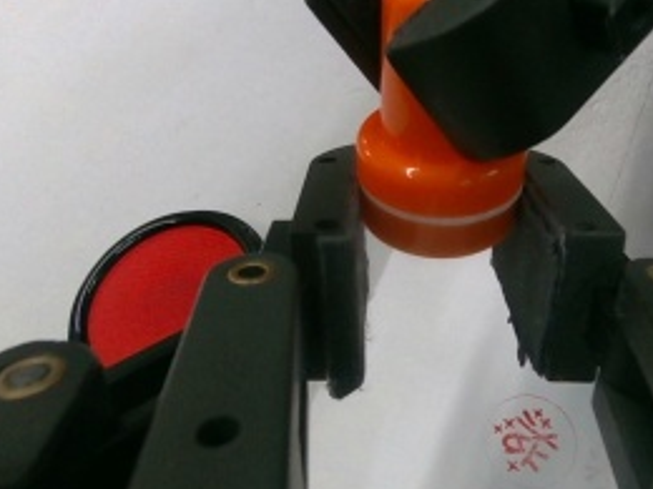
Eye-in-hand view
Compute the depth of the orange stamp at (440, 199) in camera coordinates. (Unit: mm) Roughly 87 mm.
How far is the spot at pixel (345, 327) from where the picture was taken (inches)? I'd say 3.2 in.
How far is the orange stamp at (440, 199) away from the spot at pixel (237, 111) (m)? Roughly 0.170 m in a straight line.
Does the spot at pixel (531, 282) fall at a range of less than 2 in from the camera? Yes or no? No
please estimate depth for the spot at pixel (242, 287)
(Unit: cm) About 7.4 cm from the camera.
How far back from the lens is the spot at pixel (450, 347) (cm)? The spot at pixel (450, 347) sits about 15.7 cm away.
